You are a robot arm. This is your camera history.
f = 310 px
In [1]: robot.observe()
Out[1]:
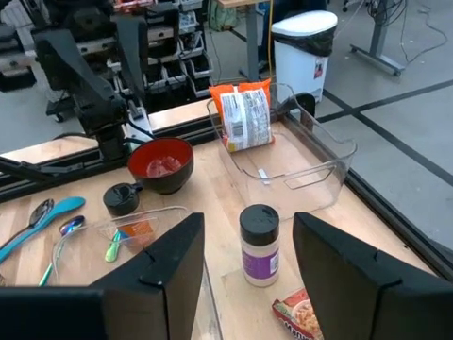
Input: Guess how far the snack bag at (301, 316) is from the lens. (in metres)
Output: 0.327 m from the camera.
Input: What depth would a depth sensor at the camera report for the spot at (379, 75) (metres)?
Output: Roughly 2.631 m from the viewpoint.
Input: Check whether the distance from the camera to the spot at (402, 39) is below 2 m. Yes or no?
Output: No.
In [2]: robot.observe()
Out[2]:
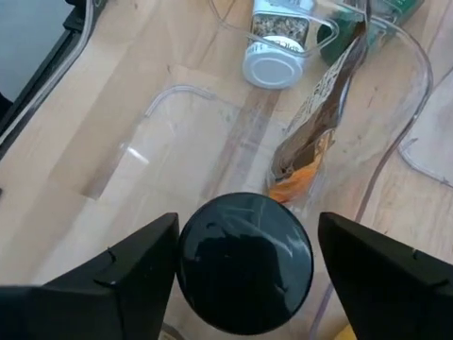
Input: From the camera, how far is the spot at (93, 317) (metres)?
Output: Estimated at 0.049 m.
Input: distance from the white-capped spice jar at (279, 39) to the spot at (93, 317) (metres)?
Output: Close to 0.211 m.
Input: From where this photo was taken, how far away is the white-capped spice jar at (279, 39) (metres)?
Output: Roughly 0.215 m from the viewpoint.
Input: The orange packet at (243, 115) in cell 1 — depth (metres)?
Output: 0.559 m from the camera.
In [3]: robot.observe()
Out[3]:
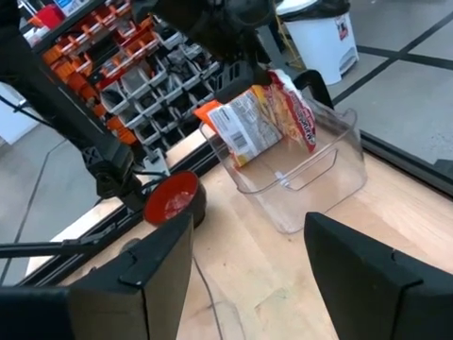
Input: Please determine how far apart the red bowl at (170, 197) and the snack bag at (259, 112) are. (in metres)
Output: Around 0.218 m, point to point.
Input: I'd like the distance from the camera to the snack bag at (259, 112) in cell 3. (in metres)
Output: I'd say 0.517 m.
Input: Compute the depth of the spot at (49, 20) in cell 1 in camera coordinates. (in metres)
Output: It's about 0.269 m away.
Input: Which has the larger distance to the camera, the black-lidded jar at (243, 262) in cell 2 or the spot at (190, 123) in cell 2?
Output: Looks like the spot at (190, 123) in cell 2.
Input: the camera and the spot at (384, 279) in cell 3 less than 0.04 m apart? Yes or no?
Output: No.
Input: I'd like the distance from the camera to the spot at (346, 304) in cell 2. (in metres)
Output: 0.088 m or so.
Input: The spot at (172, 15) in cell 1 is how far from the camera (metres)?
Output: Approximately 0.309 m.
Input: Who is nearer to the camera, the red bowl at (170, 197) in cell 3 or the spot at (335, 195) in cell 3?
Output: The spot at (335, 195) in cell 3 is the nearer one.
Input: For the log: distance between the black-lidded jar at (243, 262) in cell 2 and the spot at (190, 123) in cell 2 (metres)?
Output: It's about 0.169 m.
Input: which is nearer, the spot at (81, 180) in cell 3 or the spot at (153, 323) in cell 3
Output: That would be the spot at (153, 323) in cell 3.
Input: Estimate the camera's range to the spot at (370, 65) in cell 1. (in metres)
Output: About 2.792 m.
